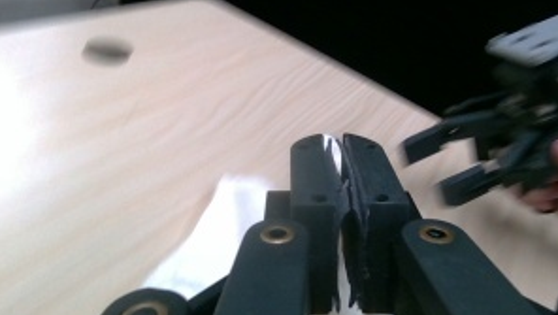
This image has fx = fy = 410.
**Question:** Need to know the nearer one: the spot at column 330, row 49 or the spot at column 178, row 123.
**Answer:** That would be the spot at column 178, row 123.

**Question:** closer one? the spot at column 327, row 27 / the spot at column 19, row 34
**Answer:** That would be the spot at column 19, row 34.

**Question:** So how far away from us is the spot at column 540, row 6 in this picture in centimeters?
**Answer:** That's 90.2 centimetres.

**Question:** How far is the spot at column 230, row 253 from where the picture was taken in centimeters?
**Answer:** Its depth is about 29.8 centimetres.

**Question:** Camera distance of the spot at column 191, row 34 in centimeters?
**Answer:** It's 55.0 centimetres away.

